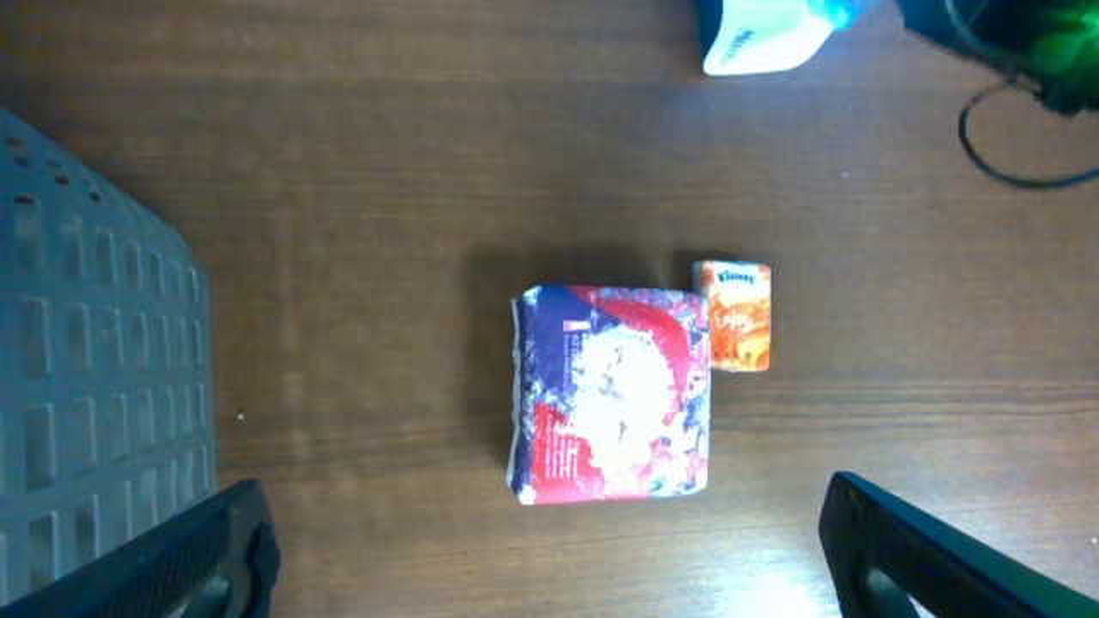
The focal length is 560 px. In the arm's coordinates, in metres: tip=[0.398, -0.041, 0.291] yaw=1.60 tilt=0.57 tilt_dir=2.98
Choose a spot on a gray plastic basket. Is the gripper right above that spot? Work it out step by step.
Gray plastic basket: pixel (105, 297)
Going straight down, the gripper lands at: (495, 402)
Offset right in the image ≈ -0.177 m
Offset up in the image ≈ 0.052 m
Image right, in the arm's axes = (cos(yaw), sin(yaw)) = (cos(1.60), sin(1.60)) = (-0.029, 1.000)
Image up, in the arm's axes = (-sin(yaw), cos(yaw)) = (-1.000, -0.029)
Move = offset right × image right + offset up × image up = -0.177 × (-0.029, 1.000) + 0.052 × (-1.000, -0.029) = (-0.047, -0.179) m
Target = tip + move = (0.398, -0.041) + (-0.047, -0.179) = (0.351, -0.220) m
Length of the move = √((-0.047)² + (-0.179)²) = 0.185 m
Lined up (within 0.02 m)? 0.185 ≥ 0.02, so no
